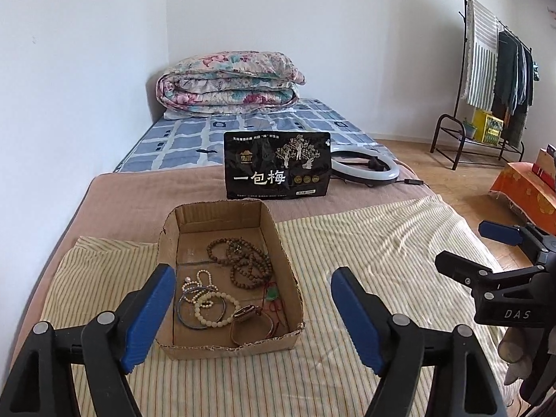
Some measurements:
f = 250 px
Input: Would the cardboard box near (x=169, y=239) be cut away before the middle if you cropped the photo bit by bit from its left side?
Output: yes
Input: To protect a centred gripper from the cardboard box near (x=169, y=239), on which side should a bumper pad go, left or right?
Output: left
